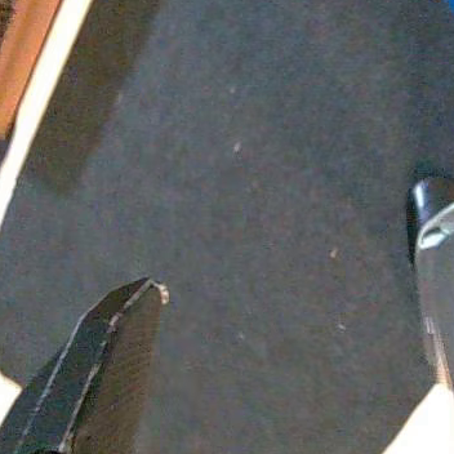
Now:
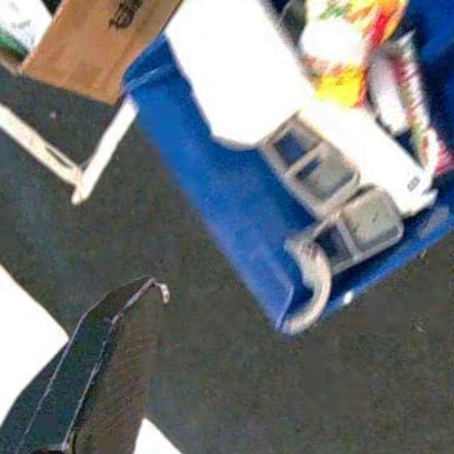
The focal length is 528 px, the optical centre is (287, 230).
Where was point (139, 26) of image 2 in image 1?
[9, 58]
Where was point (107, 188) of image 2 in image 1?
[14, 225]
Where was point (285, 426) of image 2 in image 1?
[228, 436]
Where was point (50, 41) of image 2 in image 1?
out of view
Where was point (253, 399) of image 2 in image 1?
[193, 415]
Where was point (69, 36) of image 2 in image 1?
out of view
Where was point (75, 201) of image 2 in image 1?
out of view
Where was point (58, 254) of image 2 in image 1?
out of view
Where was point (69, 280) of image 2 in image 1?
out of view
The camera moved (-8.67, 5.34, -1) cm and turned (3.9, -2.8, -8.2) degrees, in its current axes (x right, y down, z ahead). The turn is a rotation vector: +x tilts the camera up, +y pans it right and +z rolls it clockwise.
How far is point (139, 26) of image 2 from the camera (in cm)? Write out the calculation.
Same point in image 1: (9, 58)
Lens distortion: small
Corrected for the turn = (9, 58) rotated by (-3.9, 2.8, 8.2) degrees = (70, 66)
Shift in x = 70 − 139 = -69 px
Pixels from centre = 70 − 287 = -217 px
Depth = (focal length × move right − pixels from centre × move ahead) / shift = (528 × (-8.67) − (-217) × (-1)) / (-69) = (-4577.76 − 217) / (-69) = -4794.76 / (-69) = 69.5 cm
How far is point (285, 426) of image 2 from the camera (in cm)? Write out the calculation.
Same point in image 1: (228, 436)
Lens distortion: small
Corrected for the turn = (228, 436) rotated by (-3.9, 2.8, 8.2) degrees = (221, 468)
Shift in x = 221 − 285 = -64 px
Pixels from centre = 221 − 287 = -66 px
Depth = (focal length × move right − pixels from centre × move ahead) / shift = (528 × (-8.67) − (-66) × (-1)) / (-64) = (-4577.76 − 66) / (-64) = -4643.76 / (-64) = 72.6 cm
